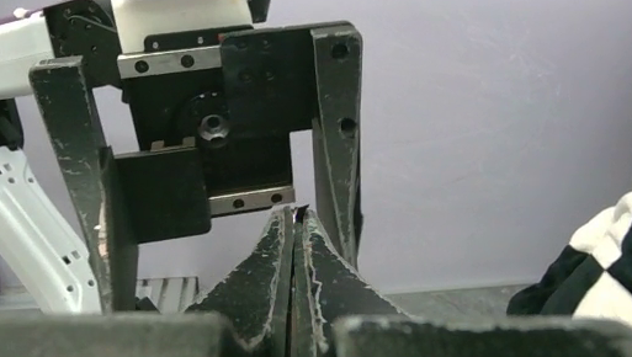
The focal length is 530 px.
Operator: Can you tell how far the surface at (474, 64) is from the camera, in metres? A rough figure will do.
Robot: around 0.76 m
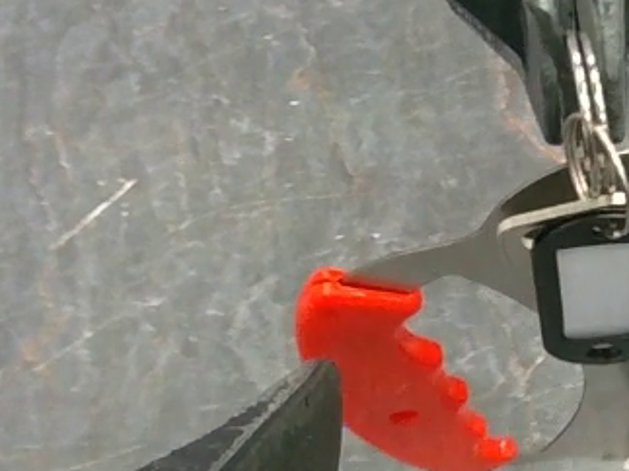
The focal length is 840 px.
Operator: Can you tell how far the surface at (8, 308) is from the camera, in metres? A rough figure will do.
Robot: around 0.59 m
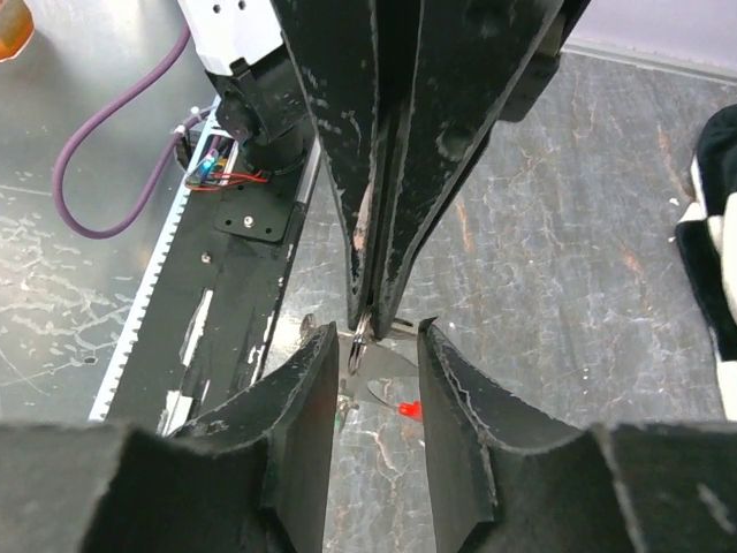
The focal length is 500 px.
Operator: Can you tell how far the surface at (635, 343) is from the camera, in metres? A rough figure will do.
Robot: around 0.47 m
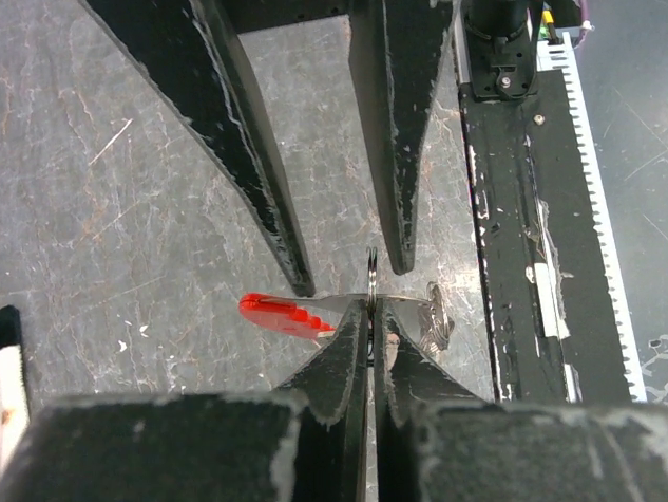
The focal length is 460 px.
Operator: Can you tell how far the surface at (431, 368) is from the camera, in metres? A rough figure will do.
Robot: around 0.09 m
